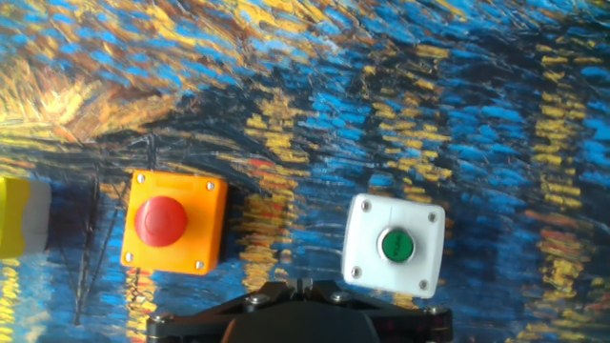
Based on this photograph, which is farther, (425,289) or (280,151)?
(280,151)

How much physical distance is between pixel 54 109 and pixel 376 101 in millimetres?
321

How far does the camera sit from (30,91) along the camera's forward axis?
436 mm

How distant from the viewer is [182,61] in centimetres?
43.2

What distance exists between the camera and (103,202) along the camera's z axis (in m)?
0.423

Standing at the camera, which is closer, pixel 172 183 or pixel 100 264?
pixel 172 183

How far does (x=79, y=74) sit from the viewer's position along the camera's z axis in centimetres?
43.6

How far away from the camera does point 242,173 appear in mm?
420

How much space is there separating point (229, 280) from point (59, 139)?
0.220 metres

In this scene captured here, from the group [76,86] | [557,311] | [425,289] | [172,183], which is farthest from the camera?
[76,86]

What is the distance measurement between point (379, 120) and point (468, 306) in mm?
192

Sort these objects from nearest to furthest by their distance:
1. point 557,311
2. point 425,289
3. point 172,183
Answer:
point 425,289 → point 172,183 → point 557,311

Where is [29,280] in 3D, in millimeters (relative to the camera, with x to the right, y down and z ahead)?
(-270, 109, 418)

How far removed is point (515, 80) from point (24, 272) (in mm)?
510

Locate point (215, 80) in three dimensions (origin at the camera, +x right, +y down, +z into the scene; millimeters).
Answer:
(-92, -87, 429)

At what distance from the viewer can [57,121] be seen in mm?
433

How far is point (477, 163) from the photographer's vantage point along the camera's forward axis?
1.349 ft

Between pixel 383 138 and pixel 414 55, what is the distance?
0.287 feet

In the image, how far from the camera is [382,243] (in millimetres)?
325

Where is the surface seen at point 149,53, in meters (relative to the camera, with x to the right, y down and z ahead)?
(-0.159, -0.114, 0.434)

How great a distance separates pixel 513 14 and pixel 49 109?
0.469 meters

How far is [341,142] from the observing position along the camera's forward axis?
41.9cm

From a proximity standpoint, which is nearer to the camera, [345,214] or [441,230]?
[441,230]
